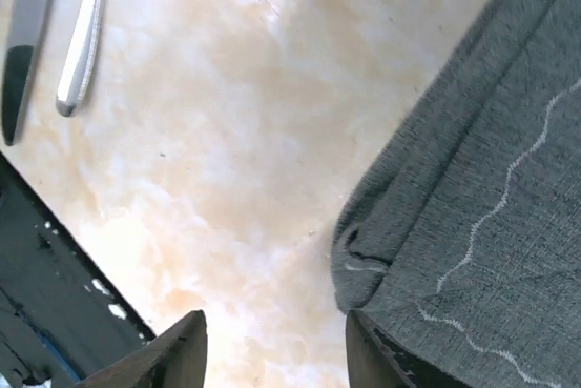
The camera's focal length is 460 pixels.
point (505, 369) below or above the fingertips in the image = below
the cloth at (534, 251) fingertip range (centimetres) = 10.0
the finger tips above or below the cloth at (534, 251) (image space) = below
